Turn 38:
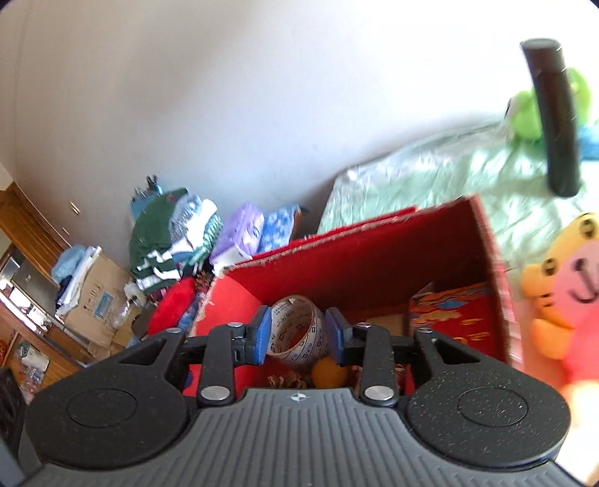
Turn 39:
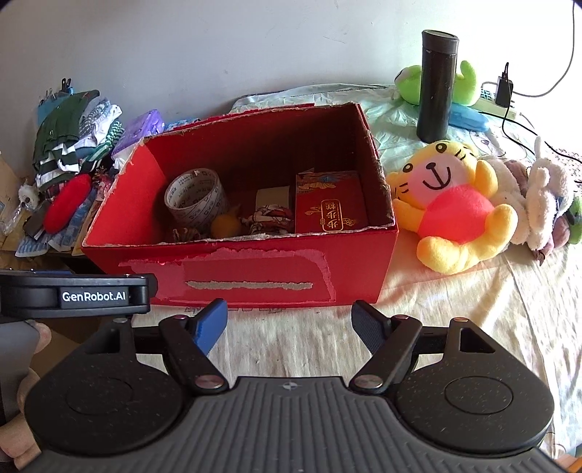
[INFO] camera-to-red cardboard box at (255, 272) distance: 8.8 inches
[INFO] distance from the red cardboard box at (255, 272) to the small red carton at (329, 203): 5.2 inches
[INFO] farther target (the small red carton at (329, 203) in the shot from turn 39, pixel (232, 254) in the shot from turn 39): the small red carton at (329, 203) in the shot from turn 39
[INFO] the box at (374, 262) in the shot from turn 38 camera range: 10.6 inches
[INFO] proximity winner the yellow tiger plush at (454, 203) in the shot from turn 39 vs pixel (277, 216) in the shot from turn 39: the yellow tiger plush at (454, 203) in the shot from turn 39
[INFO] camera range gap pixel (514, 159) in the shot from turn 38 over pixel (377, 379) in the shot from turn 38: 10.8 inches
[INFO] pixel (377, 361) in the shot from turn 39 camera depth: 2.6 inches
